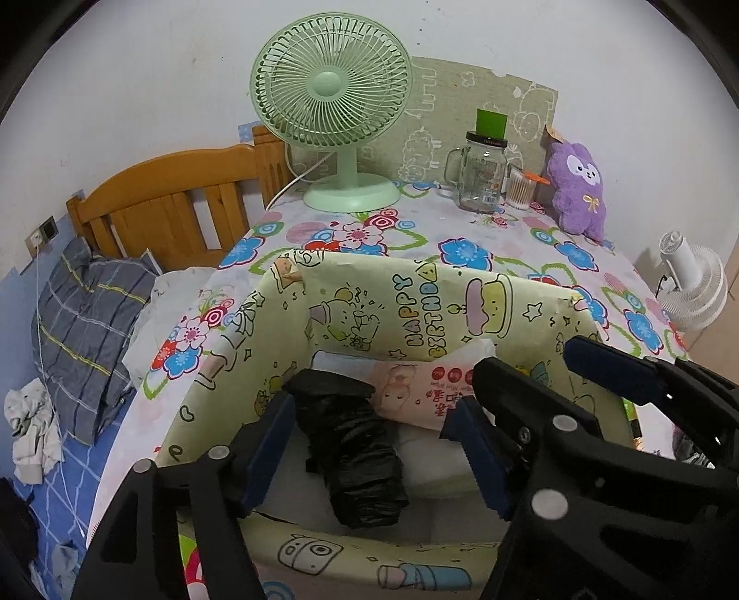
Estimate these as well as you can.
Input: Give me the depth of the green fan @ (333, 106). (Unit: centimetres)
Output: approx. 27.9 centimetres
Input: Could you figure out which of the yellow cartoon-print box @ (416, 296) and the wooden headboard @ (162, 208) is farther away?
Output: the wooden headboard
Input: What's the camera's distance to the point at (457, 193) in centimetres?
Output: approx. 45.3 centimetres
Input: Tell me which of the point at (241, 291) and the pink tissue pack @ (425, 393) is more distant from the lens.
Output: the point at (241, 291)
Input: Tell me how far it is between the pink tissue pack @ (425, 393) and the point at (232, 123). (Unit: centimetres)
Output: approx. 66.1 centimetres
Input: Is the point at (260, 357) less than 20 centimetres out from the lens? (Y/N)
Output: Y
Input: Given the point at (493, 285) and the point at (232, 123), return the one farther from the camera.
Output: the point at (232, 123)
